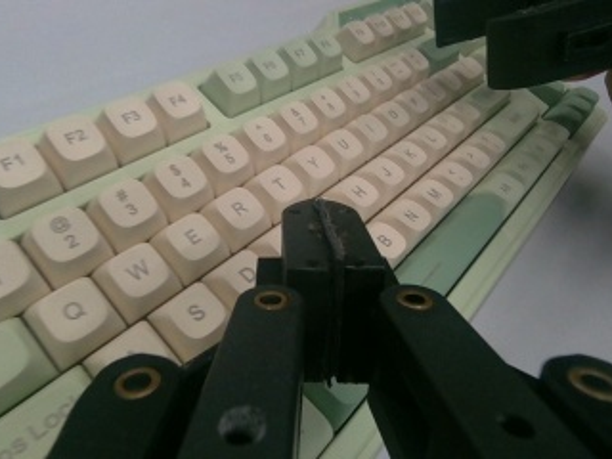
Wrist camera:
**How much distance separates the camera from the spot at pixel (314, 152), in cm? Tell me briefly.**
The spot at pixel (314, 152) sits about 15.4 cm away.

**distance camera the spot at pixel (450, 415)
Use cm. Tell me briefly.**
Around 5.2 cm.

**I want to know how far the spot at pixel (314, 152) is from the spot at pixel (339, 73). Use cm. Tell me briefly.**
About 6.3 cm, straight-line.

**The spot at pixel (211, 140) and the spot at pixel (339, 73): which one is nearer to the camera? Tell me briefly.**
The spot at pixel (211, 140) is nearer.

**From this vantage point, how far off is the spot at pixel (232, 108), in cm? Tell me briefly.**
15.5 cm or so.

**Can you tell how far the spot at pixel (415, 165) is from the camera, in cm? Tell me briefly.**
17.0 cm.

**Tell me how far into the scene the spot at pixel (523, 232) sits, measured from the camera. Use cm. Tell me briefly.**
Depth: 18.0 cm.

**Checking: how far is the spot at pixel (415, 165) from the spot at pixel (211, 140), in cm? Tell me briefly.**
The distance is about 8.3 cm.

